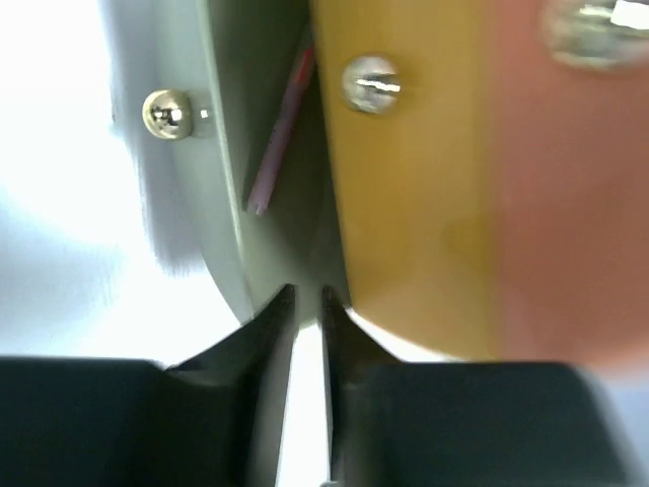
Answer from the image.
> pointing line of jaws within 2 inches of the pink pen at column 260, row 203
yep
> How far is the fingertip position from the brass knob at column 167, row 107? Measure in inches. Just the number.
4.1
> the depth at the pink pen at column 260, row 203? Measure in inches. Just the number.
7.3
